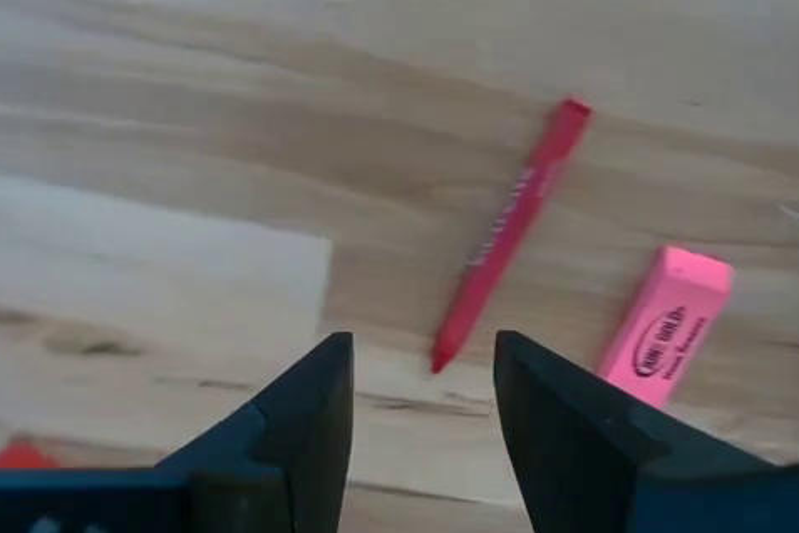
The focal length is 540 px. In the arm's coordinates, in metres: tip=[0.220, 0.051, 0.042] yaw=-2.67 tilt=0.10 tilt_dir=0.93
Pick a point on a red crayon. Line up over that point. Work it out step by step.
Red crayon: at (510, 233)
Going straight down, the gripper lands at: (430, 249)
Gap right in the image: about 0.023 m
Gap up in the image: about 0.005 m
Image right, in the arm's axes = (cos(yaw), sin(yaw)) = (cos(-2.67), sin(-2.67)) = (-0.891, -0.454)
Image up, in the arm's axes = (-sin(yaw), cos(yaw)) = (0.454, -0.891)
Move = gap right * image right + gap up * image up = 0.023 * (-0.891, -0.454) + 0.005 * (0.454, -0.891) = (-0.018, -0.015) m
Goal = tip + move = (0.220, 0.051) + (-0.018, -0.015) = (0.202, 0.036) m
Length of the move = sqrt((-0.018)^2 + (-0.015)^2) = 0.023 m
Already lined up (within 0.02 m)? 0.023 >= 0.02, so no
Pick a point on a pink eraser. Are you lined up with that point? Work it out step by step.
Pink eraser: at (665, 314)
Going straight down, the gripper lands at: (430, 249)
Gap right in the image: about 0.070 m
Gap up in the image: about -0.019 m
Image right, in the arm's axes = (cos(yaw), sin(yaw)) = (cos(-2.67), sin(-2.67)) = (-0.891, -0.454)
Image up, in the arm's axes = (-sin(yaw), cos(yaw)) = (0.454, -0.891)
Move = gap right * image right + gap up * image up = 0.070 * (-0.891, -0.454) + (-0.019) * (0.454, -0.891) = (-0.071, -0.015) m
Goal = tip + move = (0.220, 0.051) + (-0.071, -0.015) = (0.149, 0.036) m
Length of the move = sqrt((-0.071)^2 + (-0.015)^2) = 0.073 m
Lined up (within 0.02 m)? 0.073 >= 0.02, so no
